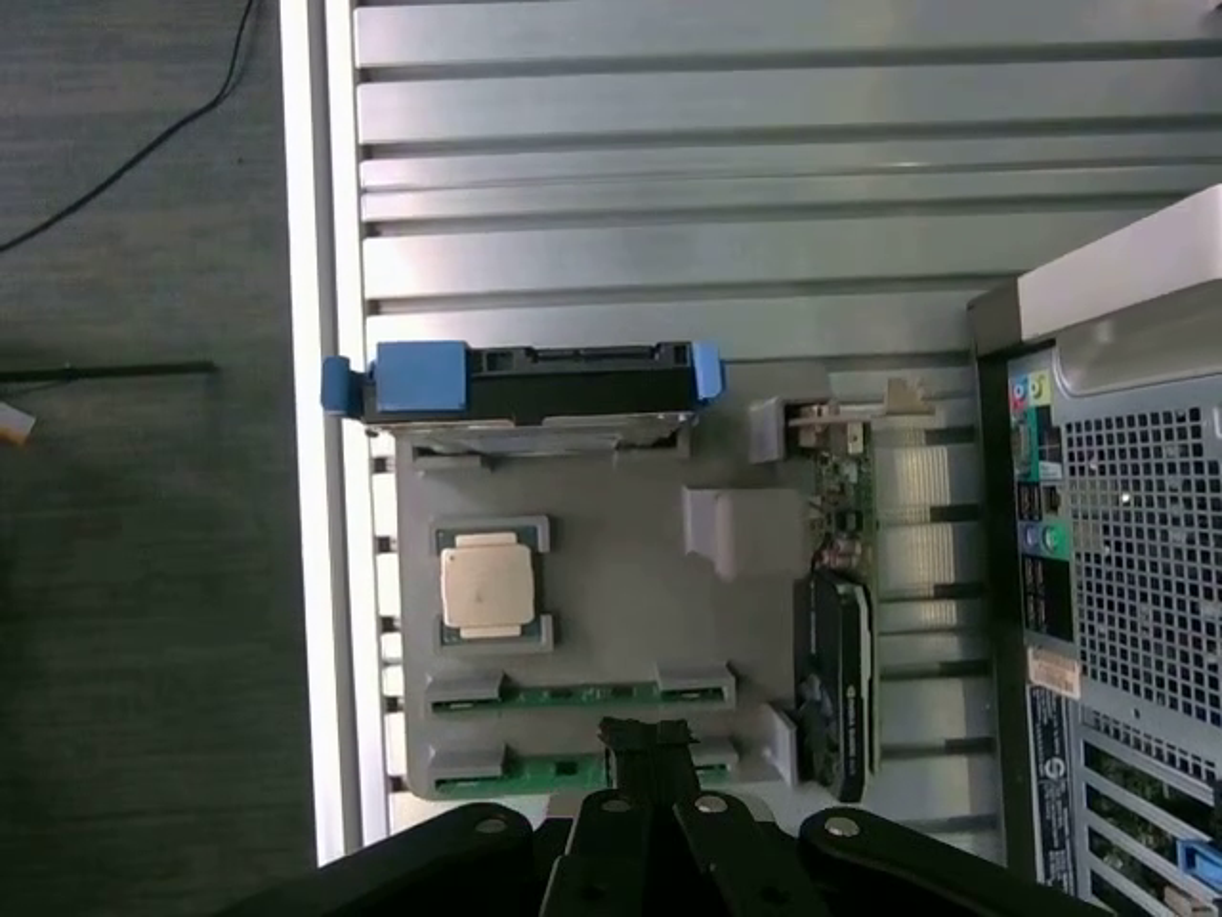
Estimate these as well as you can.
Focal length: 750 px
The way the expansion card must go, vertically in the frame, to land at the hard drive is up.
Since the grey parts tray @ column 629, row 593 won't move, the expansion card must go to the left in the image to meet it.
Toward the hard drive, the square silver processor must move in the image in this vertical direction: up.
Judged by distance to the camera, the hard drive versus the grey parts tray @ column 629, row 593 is closer.
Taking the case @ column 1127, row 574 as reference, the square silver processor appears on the left side in the photo.
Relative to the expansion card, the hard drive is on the left in the image.
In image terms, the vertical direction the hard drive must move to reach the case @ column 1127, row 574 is down.
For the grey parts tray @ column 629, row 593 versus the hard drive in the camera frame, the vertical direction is down.
